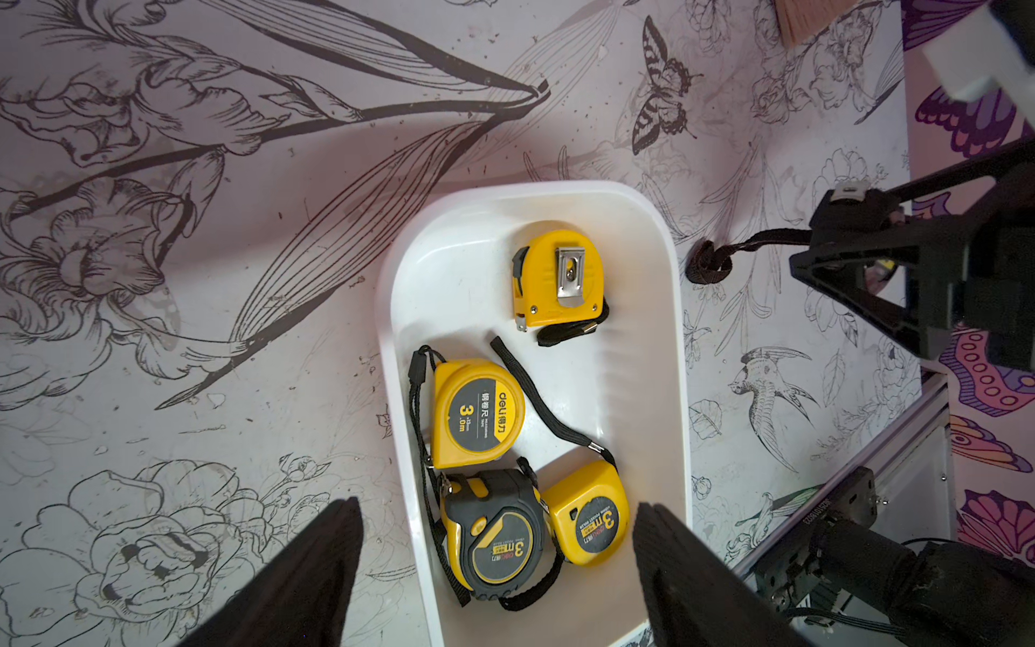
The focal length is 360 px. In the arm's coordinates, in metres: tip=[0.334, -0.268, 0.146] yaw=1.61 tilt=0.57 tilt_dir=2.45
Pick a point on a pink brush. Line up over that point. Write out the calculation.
Pink brush: at (807, 20)
Spot straight below the gripper: (417, 402)
Offset right in the picture: about 0.326 m
Offset up in the picture: about 0.272 m
Picture right, in the arm's axes = (cos(yaw), sin(yaw)) = (cos(1.61), sin(1.61)) = (-0.039, 0.999)
Picture up, in the arm's axes = (-sin(yaw), cos(yaw)) = (-0.999, -0.039)
Move = offset right * picture right + offset up * picture up = 0.326 * (-0.039, 0.999) + 0.272 * (-0.999, -0.039) = (-0.284, 0.315) m
New position = tip + move = (0.334, -0.268) + (-0.284, 0.315) = (0.050, 0.047) m
Length of the move = sqrt((-0.284)^2 + 0.315^2) = 0.424 m
Lined up already (within 0.02 m)? 0.424 >= 0.02, so no
